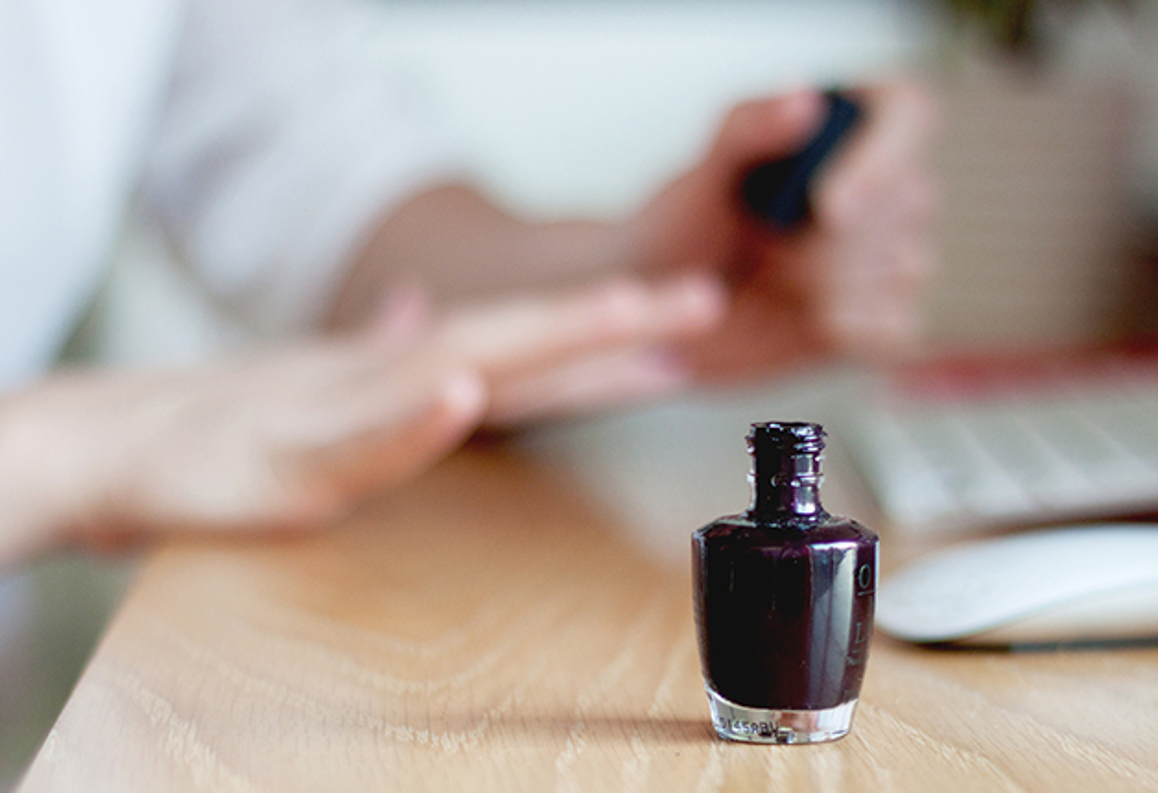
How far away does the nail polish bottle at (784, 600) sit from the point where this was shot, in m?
roughly 0.29 m
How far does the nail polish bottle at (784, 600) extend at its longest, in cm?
roughly 6 cm
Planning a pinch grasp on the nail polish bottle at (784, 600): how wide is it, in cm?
roughly 3 cm
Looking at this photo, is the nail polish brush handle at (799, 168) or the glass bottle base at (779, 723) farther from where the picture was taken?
the nail polish brush handle
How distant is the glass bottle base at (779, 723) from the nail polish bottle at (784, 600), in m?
roughly 0.02 m
